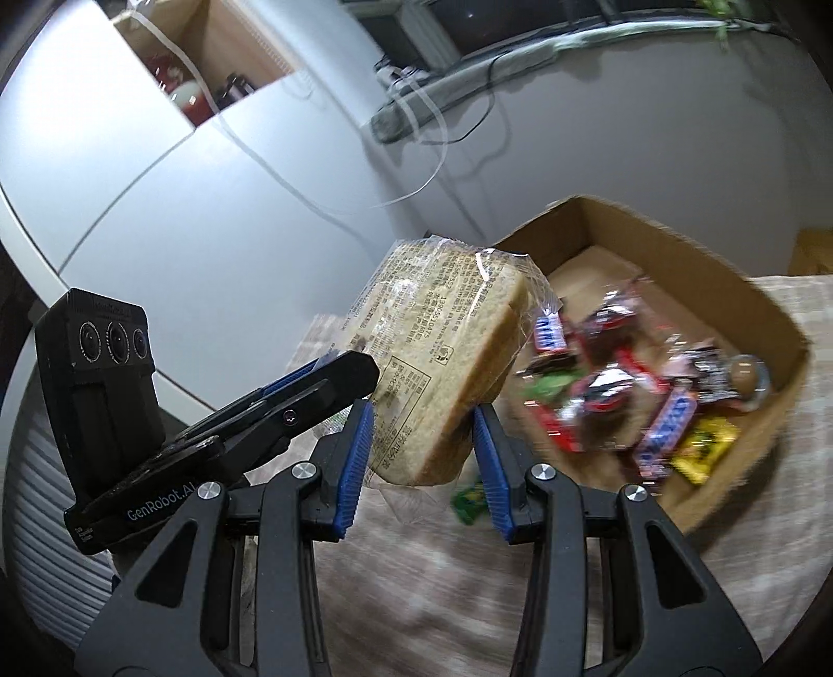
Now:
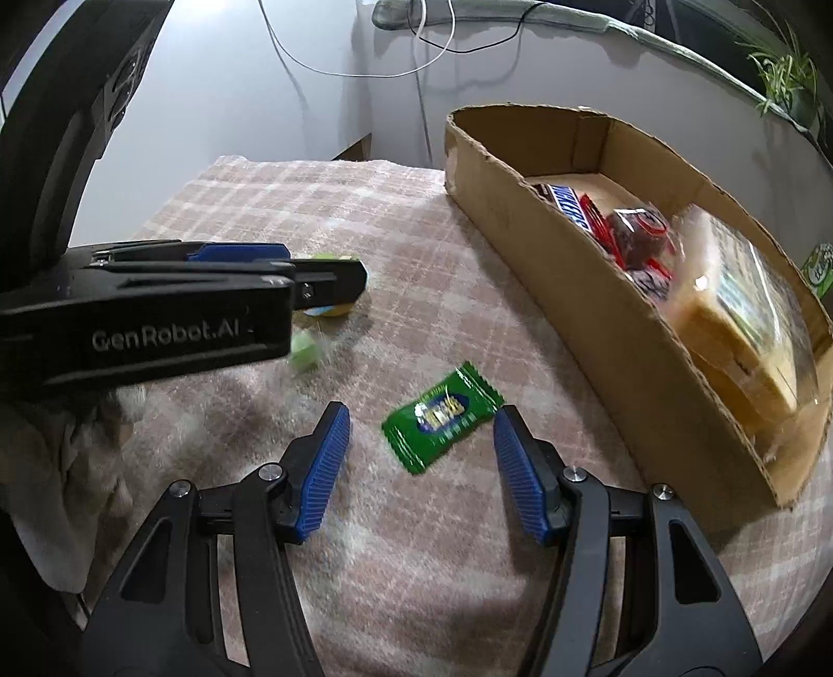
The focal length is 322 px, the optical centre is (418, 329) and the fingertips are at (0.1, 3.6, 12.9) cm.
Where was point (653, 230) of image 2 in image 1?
[615, 323]
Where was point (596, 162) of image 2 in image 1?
[585, 237]
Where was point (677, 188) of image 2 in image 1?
[649, 246]
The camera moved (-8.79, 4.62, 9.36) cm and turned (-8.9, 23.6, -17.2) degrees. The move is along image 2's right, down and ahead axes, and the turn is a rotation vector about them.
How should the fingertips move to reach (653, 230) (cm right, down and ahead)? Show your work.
Same point in image 1: (615, 323)
Lens distortion: too large to triangulate
Depth ≈ 13.8 cm
Right of the camera ≈ 13.1 cm
Down from the camera ≈ -5.5 cm
Offset = (right, down, depth) - fingertips = (13.1, -5.5, 13.8) - (0.1, 3.6, 12.9) = (13.0, -9.1, 0.9) cm
Between the fingers? no
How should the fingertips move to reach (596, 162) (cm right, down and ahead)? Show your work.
Same point in image 1: (585, 237)
Lens distortion: too large to triangulate
Depth ≈ 22.9 cm
Right of the camera ≈ 16.1 cm
Down from the camera ≈ -15.1 cm
Offset = (right, down, depth) - fingertips = (16.1, -15.1, 22.9) - (0.1, 3.6, 12.9) = (16.0, -18.7, 10.0) cm
Between the fingers? no
